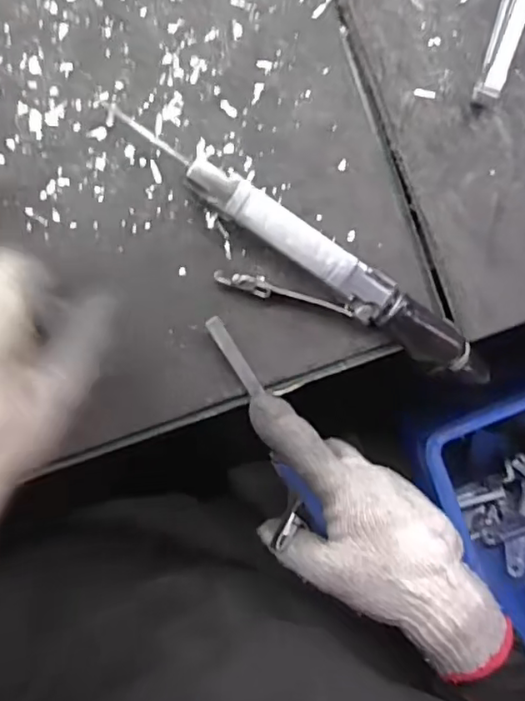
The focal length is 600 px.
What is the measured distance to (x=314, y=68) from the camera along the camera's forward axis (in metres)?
0.394

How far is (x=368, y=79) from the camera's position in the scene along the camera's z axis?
39.3 cm

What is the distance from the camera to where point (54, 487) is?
1.568ft

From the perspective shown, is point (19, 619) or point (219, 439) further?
point (219, 439)

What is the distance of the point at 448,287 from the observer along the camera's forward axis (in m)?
0.391

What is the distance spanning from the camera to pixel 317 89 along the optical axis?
0.394 m

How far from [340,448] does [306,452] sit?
1.98 inches

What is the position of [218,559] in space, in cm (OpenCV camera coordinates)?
(-3.4, 16.3, 46.6)

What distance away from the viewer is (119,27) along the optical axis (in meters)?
0.390

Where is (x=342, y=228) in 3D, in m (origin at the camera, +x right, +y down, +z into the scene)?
(0.053, -0.080, 0.395)

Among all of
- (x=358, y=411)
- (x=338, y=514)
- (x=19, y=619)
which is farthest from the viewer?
(x=358, y=411)

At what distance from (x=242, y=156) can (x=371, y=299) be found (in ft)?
0.414

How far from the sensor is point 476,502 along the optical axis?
853 millimetres

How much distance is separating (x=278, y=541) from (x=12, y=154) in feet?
0.975

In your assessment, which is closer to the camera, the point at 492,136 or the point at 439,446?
the point at 492,136

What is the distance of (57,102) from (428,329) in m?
0.276

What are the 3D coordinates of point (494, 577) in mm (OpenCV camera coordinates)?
(335, 327, 850)

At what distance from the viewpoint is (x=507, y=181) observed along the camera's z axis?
0.397m

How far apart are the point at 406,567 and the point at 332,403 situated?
372 millimetres

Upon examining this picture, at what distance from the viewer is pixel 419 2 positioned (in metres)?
0.398

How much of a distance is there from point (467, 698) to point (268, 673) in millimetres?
130

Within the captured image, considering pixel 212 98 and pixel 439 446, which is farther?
pixel 439 446

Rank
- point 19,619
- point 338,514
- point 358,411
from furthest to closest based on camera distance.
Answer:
point 358,411, point 19,619, point 338,514
